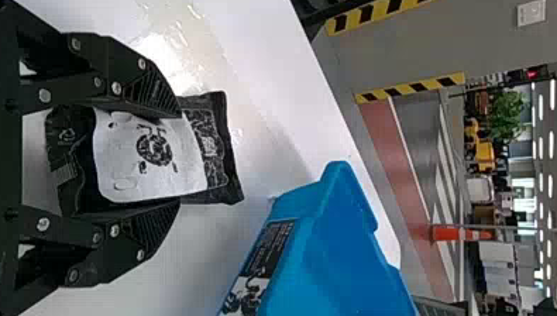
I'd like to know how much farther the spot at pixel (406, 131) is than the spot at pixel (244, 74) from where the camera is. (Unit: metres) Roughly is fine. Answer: 3.5
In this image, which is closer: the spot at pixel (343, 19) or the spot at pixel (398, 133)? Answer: spot at pixel (343, 19)
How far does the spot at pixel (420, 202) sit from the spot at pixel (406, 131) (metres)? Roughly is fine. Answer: 1.0
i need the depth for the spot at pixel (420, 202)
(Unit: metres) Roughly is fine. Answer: 4.1
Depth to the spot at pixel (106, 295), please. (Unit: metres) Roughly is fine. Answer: 0.2
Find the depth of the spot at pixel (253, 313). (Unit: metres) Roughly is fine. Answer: 0.2
